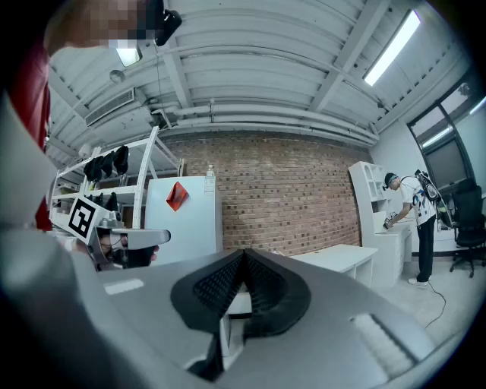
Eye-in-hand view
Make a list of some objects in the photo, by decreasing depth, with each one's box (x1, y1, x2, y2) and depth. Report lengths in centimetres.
1. red paper: [166, 182, 188, 211]; 69.0 cm
2. white refrigerator: [144, 176, 222, 266]; 65.4 cm

